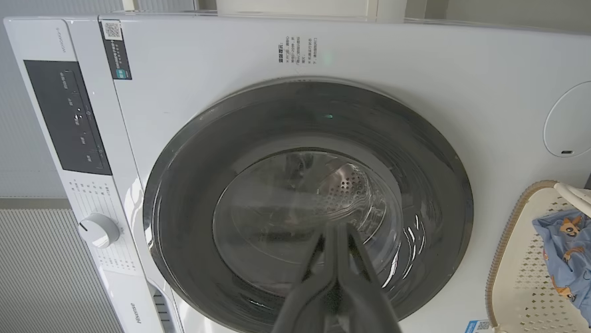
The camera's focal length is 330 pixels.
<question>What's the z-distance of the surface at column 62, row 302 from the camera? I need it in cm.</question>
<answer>213</answer>
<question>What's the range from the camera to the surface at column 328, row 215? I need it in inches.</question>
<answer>21</answer>
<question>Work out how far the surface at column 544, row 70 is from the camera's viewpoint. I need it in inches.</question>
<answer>15</answer>
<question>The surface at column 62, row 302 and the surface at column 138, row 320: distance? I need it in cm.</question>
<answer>204</answer>
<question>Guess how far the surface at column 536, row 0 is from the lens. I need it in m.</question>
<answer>0.59</answer>
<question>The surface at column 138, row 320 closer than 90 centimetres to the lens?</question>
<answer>yes</answer>
